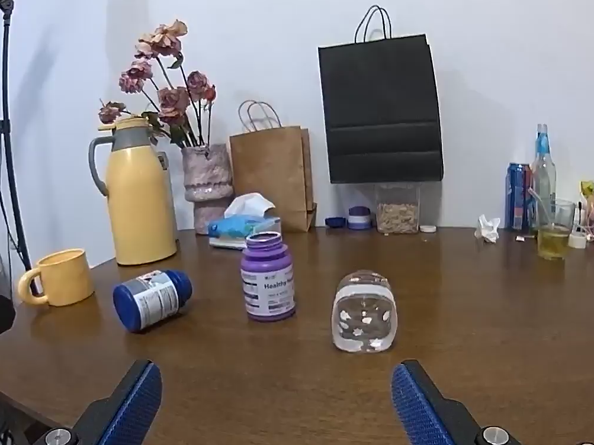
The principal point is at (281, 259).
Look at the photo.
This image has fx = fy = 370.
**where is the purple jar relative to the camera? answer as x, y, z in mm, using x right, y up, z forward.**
-11, 2, 418

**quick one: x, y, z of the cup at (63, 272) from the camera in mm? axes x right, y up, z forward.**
-350, -14, 526

